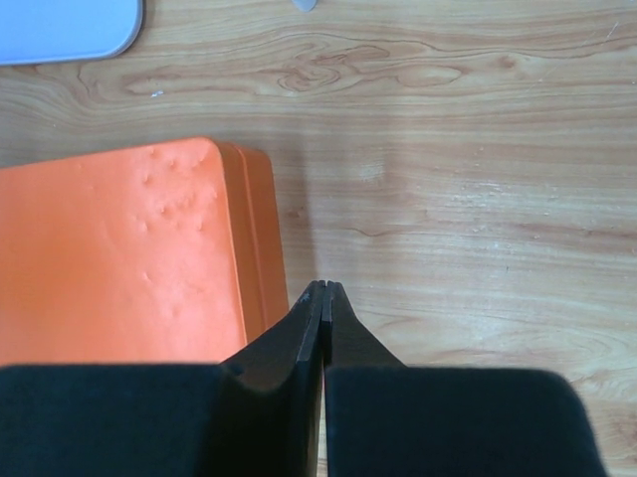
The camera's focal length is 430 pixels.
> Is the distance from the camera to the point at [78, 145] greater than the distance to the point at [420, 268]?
yes
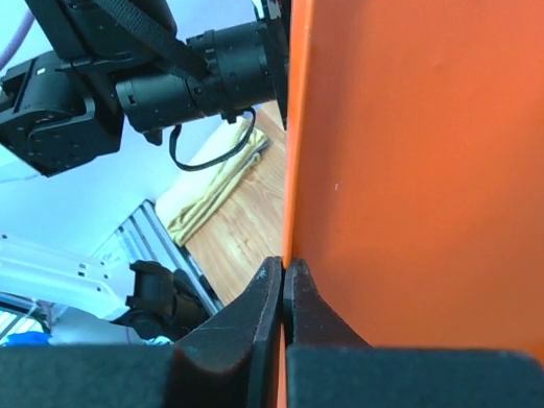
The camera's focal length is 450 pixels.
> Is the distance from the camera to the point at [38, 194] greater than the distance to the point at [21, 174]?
yes
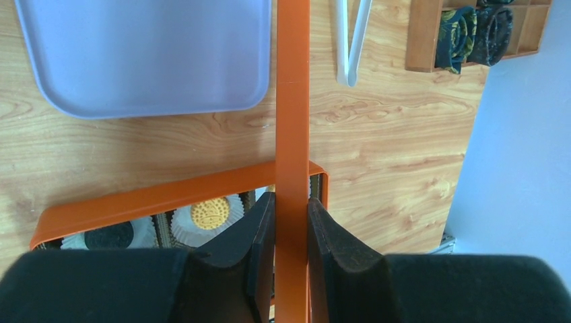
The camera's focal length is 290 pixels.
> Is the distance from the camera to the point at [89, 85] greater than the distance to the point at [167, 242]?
no
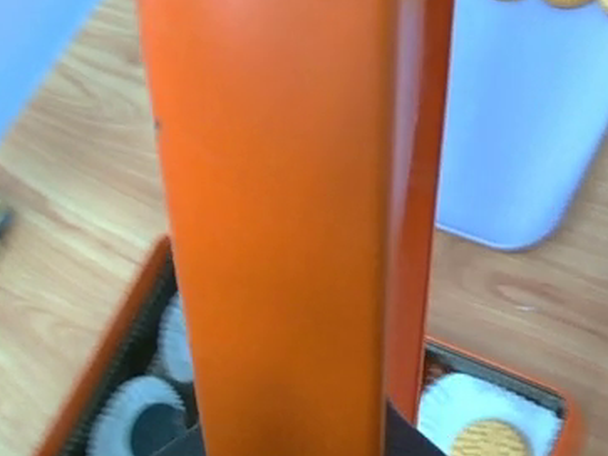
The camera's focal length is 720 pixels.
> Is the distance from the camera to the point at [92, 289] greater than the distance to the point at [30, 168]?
no
